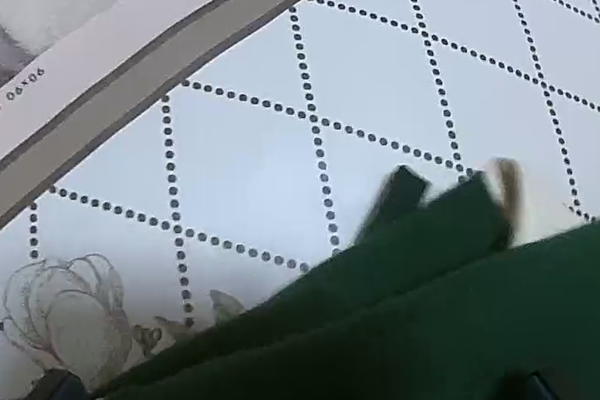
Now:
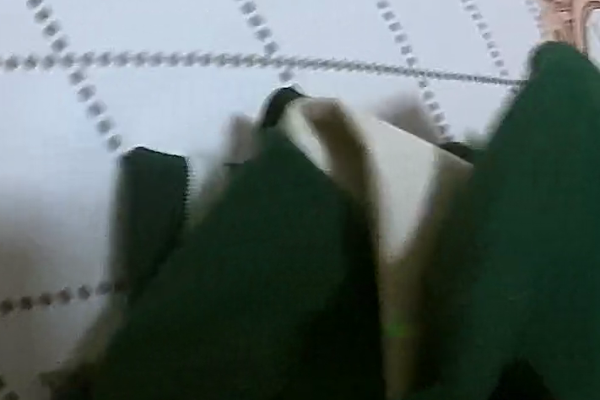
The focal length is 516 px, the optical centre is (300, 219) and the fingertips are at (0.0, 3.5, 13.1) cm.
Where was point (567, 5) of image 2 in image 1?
out of view
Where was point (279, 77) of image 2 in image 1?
[458, 177]
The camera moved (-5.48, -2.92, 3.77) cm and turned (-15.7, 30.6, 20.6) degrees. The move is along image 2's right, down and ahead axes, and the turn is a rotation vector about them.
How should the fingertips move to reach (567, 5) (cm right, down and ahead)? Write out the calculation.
Same point in image 1: out of view, so can't triangulate
Depth ≈ 26.3 cm
Right of the camera ≈ 16.2 cm
Down from the camera ≈ -13.0 cm
From the fingertips = (right, down, depth) - fingertips = (16.2, -13.0, 26.3) - (0.0, 3.5, 13.1) = (16.2, -16.5, 13.2) cm
Would the fingertips close on that exact spot? no
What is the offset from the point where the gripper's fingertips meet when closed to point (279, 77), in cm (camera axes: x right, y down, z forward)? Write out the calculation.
Same point in image 1: (458, 177)
Lens distortion: small
Without the rotation = (458, 177) rotated by (15.7, -30.6, -20.6) degrees = (126, 22)
Shift in x = 126 - 279 = -153 px
Pixels from centre = 126 - 300 = -174 px
Depth = (focal length · move right - pixels from centre · move ahead) / shift = (516 · (-5.48) - (-174) · 3.77) / (-153) = (-2827.68 - (-655.98)) / (-153) = -2171.7 / (-153) = 14.2 cm
Right of the camera = (x - centre x) · depth / focal length = (279 - 300) · 14.2 / 516 = -0.6 cm
Down from the camera = (y - centre y) · depth / focal length = (77 - 219) · 14.2 / 516 = -3.9 cm
From the fingertips = (right, down, depth) - fingertips = (-0.6, -3.9, 14.2) - (0.0, 3.5, 13.1) = (-0.6, -7.4, 1.1) cm
Would the fingertips close on that exact spot? no
